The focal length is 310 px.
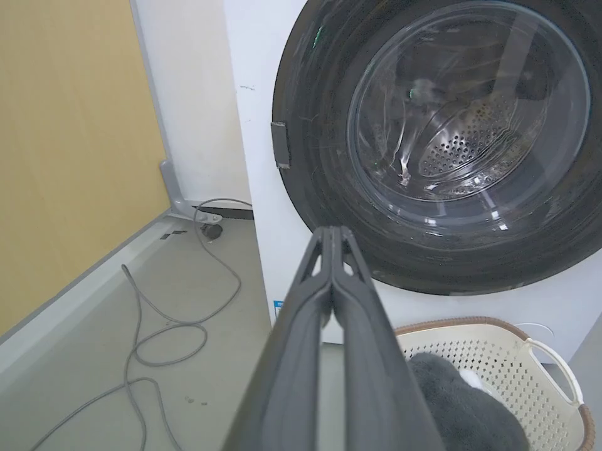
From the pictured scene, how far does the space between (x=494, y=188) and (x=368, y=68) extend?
0.874 ft

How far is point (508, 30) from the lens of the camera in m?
0.319

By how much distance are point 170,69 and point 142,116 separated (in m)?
0.169

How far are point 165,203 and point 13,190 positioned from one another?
0.472 meters

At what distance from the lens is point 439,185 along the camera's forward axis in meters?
0.464

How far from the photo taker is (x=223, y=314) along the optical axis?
0.818 meters

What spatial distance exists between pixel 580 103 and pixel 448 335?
418mm

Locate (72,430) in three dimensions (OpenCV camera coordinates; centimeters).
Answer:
(-42.3, 38.0, 60.4)

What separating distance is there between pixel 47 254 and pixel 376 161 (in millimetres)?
808

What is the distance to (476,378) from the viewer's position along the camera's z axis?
52.9 cm

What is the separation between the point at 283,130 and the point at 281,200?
126 millimetres

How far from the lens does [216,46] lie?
91.0cm

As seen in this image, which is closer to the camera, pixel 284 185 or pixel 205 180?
pixel 284 185

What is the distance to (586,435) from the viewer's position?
1.132 feet

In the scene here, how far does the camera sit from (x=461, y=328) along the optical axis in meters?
0.530

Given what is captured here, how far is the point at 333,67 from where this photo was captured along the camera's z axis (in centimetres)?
35.8

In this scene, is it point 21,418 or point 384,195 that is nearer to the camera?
point 384,195

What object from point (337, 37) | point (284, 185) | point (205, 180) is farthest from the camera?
point (205, 180)

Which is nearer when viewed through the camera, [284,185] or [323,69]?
[323,69]

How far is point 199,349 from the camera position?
73.2cm

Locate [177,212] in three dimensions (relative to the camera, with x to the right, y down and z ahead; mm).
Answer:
(-452, -51, 1192)

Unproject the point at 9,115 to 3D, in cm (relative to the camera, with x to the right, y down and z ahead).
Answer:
(-59.7, -22.6, 66.5)

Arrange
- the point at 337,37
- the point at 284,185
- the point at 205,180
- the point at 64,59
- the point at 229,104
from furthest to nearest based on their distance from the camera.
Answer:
the point at 205,180
the point at 229,104
the point at 64,59
the point at 284,185
the point at 337,37
